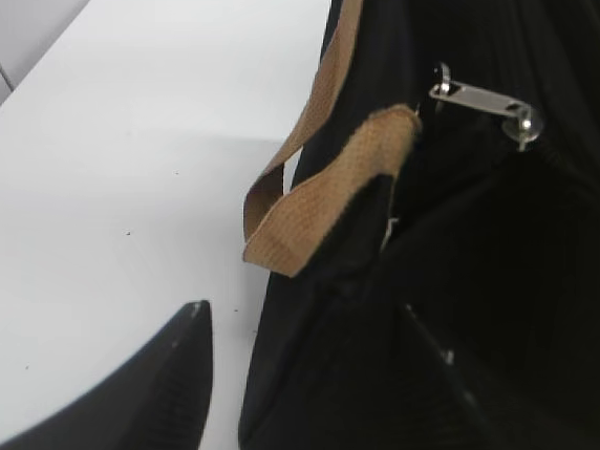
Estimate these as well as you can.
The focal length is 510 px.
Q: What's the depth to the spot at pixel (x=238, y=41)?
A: 38.0 cm
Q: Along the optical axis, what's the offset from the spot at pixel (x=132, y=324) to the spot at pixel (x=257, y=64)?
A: 11.9 cm
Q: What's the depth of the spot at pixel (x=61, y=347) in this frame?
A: 23.5 cm
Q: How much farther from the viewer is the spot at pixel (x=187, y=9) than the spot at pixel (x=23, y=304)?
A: 15.9 cm
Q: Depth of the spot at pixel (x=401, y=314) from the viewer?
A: 11.2 cm
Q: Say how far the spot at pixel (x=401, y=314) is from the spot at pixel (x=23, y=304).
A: 20.5 cm
